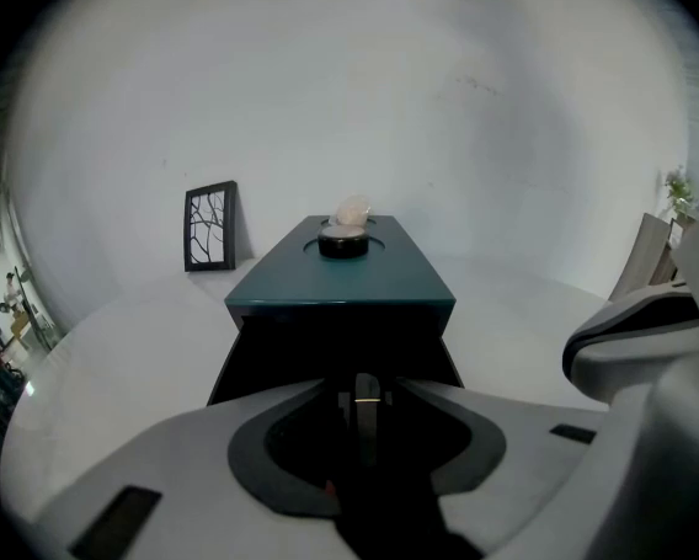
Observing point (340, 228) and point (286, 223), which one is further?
point (286, 223)

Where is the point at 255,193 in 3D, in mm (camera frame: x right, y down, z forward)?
(-163, -148, 291)

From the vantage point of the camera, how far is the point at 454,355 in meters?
0.144

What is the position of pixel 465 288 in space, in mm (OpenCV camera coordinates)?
(164, 11, 234)

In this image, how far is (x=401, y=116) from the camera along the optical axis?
22.5 cm

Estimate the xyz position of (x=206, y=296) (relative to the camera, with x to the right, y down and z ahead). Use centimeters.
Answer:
(-21.2, 2.2, 24.2)

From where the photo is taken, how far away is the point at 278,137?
246 millimetres

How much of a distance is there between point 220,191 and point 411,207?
0.328 metres

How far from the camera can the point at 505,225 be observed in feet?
0.968

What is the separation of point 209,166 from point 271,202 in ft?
0.449

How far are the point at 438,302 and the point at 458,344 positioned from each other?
0.277ft

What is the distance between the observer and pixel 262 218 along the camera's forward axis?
312 mm

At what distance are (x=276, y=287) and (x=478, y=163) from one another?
360 mm

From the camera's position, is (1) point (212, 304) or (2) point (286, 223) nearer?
(1) point (212, 304)

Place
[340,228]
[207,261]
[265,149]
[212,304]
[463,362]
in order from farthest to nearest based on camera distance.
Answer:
[207,261], [265,149], [212,304], [340,228], [463,362]

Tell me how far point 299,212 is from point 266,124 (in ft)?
0.505

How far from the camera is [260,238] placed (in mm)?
328

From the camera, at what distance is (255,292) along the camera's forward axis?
11.8cm

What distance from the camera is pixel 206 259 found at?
0.947 ft

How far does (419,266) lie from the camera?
14.3cm

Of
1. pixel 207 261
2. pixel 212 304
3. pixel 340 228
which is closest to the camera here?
pixel 340 228

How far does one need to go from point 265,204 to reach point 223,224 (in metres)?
0.078
